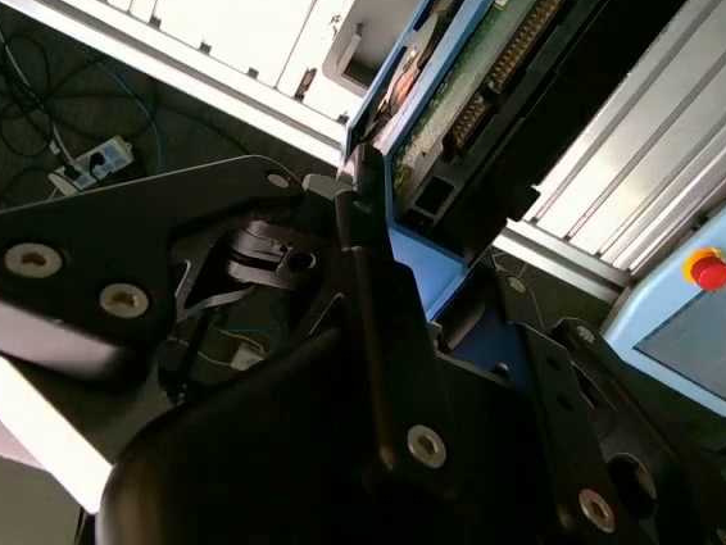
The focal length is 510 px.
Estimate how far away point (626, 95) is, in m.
0.410
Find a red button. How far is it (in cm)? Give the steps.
Location: (709, 272)
Opposite edges: (699, 260), (724, 286)
Span in the image = √((724 - 699)² + (286 - 260)²) = 36 px
Physical span ≈ 3.1 cm
Depth = focal length · physical span / span in the image = 510 · 3.1 / 36 = 43.9 cm
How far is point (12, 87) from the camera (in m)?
1.227
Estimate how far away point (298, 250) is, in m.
0.110
